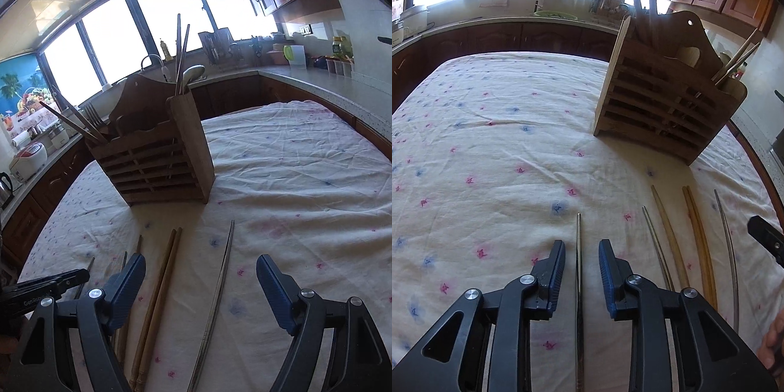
Find the distance between the thin metal chopstick located at x=578, y=241 and the camera. Answer: 0.132 meters
What's the depth of the flowered tablecloth located at x=483, y=181 in this frame? Answer: 0.137 meters
Find the depth of pixel x=484, y=70. Answer: 0.247 meters
pixel x=431, y=269 or pixel x=676, y=99 nearer to camera Answer: pixel x=431, y=269
Which has more distance from the camera: pixel x=578, y=70 or the slatted wooden utensil holder located at x=664, y=109? Answer: pixel x=578, y=70
